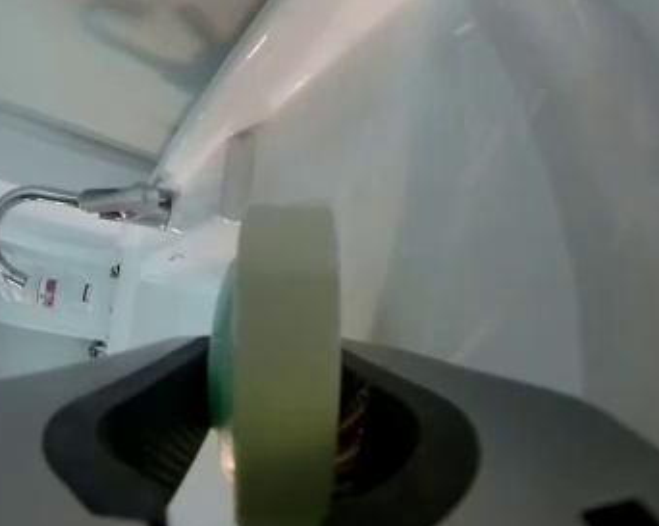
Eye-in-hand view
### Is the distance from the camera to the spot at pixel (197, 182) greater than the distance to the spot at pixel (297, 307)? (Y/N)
Y

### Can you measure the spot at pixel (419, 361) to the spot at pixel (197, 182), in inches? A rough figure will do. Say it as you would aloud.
twelve inches

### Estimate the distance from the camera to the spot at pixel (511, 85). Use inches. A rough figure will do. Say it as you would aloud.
four inches

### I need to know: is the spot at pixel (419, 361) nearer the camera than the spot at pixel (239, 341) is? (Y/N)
N

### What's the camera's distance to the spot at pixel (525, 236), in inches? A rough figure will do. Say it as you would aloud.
four inches

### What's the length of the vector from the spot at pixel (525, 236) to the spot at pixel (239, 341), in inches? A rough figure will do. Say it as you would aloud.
four inches

